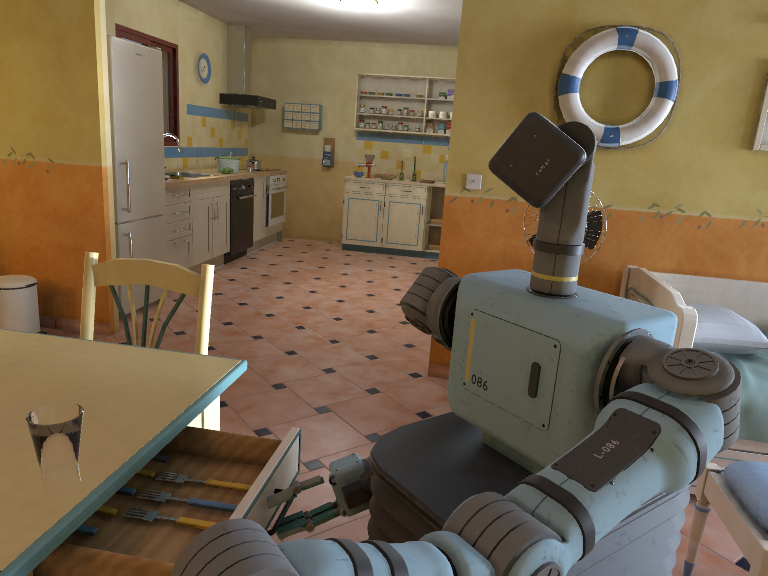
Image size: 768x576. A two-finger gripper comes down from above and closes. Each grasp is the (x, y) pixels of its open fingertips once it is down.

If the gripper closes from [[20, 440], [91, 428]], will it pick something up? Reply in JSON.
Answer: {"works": true}

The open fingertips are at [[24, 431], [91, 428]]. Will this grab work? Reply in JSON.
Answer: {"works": true}

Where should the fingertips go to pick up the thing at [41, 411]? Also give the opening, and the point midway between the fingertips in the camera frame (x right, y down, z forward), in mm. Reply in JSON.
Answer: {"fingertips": [[19, 438], [92, 426]], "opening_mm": 90, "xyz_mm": [-467, 207, 824]}

